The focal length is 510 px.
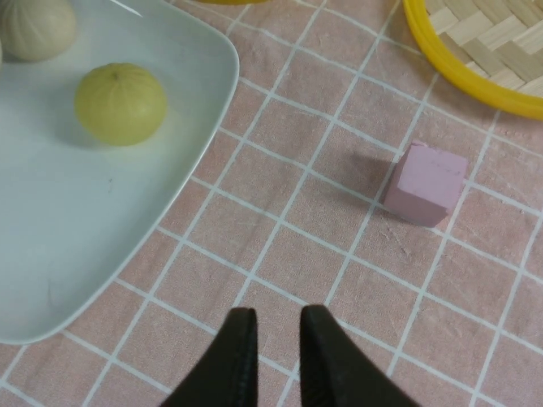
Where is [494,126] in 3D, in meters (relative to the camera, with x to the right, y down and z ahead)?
(0.152, -0.052, 0.357)

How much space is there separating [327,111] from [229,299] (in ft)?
0.47

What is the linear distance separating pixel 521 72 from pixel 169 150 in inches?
9.53

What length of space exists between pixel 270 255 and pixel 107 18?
209 mm

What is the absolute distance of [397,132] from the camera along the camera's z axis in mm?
352

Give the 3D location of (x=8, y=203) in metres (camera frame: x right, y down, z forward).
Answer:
(-0.166, 0.000, 0.320)

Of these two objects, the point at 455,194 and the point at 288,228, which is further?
the point at 288,228

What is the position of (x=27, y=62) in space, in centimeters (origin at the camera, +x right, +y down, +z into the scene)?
(-17.0, -9.8, 35.6)

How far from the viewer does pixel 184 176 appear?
0.32 metres

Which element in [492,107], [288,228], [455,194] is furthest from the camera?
[492,107]

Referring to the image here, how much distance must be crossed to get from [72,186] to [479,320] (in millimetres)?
264

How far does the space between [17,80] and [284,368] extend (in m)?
0.26

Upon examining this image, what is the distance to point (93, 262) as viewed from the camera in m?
0.31

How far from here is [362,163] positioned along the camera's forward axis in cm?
34.4

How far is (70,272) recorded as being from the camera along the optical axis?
30.4 cm

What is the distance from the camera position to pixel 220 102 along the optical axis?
0.33 m

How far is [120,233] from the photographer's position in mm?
313

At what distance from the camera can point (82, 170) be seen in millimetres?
329

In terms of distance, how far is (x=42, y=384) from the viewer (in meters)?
0.29

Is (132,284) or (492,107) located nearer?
(132,284)

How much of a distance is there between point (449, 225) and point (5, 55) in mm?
324

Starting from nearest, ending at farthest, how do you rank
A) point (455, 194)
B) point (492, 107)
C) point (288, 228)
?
point (455, 194), point (288, 228), point (492, 107)

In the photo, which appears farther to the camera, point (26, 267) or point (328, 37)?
point (328, 37)
